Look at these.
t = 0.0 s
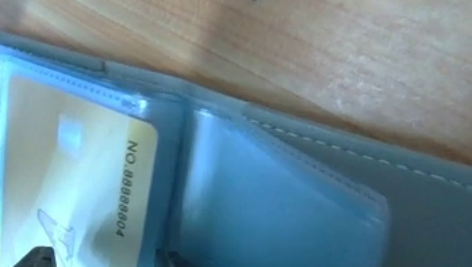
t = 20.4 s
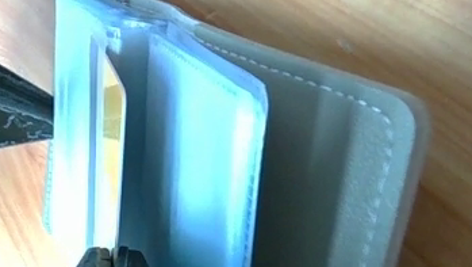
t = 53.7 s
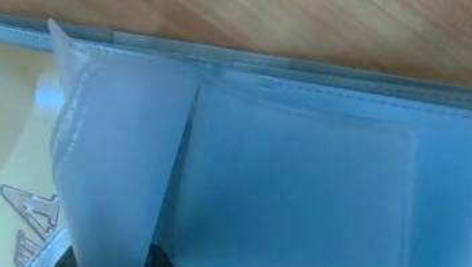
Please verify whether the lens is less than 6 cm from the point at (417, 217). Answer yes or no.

No.

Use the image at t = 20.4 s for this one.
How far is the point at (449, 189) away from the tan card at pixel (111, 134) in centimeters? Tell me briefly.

roughly 7.4 cm

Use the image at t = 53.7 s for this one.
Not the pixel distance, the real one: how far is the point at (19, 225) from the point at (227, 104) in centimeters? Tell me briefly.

Somewhere around 6.2 cm.

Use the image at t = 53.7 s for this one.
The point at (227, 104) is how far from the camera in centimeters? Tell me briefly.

Depth: 14.0 cm.

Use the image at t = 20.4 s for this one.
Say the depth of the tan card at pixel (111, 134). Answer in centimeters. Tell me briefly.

About 14.1 cm from the camera.

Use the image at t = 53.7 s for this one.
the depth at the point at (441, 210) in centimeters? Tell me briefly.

Looks like 14.8 cm.

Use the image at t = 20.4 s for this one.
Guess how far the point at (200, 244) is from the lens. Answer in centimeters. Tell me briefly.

Maybe 12.4 cm.

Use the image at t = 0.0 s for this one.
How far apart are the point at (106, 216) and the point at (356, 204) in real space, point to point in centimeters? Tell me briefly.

~6.1 cm

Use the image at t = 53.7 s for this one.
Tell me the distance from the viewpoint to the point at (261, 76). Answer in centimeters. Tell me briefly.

Roughly 14.0 cm from the viewpoint.

